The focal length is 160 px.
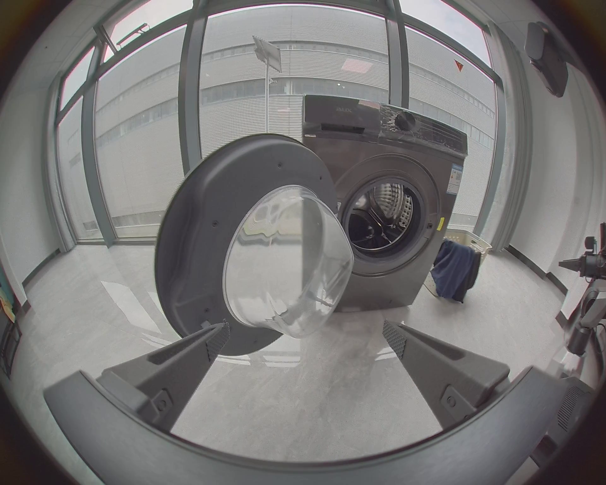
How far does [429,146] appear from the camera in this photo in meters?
0.38

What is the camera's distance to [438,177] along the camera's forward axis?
0.43 m

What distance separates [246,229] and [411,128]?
1.700 feet

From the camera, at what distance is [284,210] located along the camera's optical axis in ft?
0.85

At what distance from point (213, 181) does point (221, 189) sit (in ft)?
0.04

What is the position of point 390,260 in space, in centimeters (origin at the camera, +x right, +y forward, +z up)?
(34.5, 59.1, -6.9)

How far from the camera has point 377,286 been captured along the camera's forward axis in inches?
25.66

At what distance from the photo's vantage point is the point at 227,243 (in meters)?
0.20

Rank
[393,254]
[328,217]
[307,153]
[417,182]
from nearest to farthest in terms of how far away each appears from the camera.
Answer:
[307,153] < [328,217] < [417,182] < [393,254]

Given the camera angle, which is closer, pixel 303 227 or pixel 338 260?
pixel 303 227

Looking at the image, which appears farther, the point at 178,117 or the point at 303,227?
the point at 178,117

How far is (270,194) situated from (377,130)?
36.9 cm

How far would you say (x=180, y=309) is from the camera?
0.16 meters

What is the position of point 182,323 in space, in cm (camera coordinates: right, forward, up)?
(-15.5, 17.0, -10.5)

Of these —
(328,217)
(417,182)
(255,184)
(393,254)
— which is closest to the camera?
(255,184)

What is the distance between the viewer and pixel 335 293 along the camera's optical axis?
0.37 m

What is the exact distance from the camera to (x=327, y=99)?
34.2 cm

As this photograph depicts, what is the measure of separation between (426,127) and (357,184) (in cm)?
29.5

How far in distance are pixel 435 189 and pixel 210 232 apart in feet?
2.15

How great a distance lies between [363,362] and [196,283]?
0.65m

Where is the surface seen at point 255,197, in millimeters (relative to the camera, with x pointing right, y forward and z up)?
(-65, 214, 61)

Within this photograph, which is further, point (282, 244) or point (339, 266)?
point (339, 266)

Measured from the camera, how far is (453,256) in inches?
24.86
